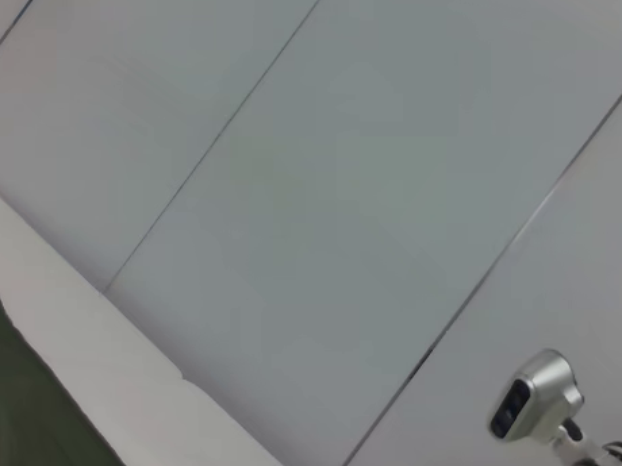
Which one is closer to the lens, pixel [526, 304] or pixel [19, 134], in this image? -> pixel [526, 304]
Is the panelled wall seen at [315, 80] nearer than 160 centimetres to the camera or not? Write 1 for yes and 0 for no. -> 1
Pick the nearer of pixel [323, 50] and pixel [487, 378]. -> pixel [487, 378]
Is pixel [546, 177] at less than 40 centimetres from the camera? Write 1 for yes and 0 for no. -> 0
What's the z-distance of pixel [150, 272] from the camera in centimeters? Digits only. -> 105.0
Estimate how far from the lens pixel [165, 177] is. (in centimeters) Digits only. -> 107.2
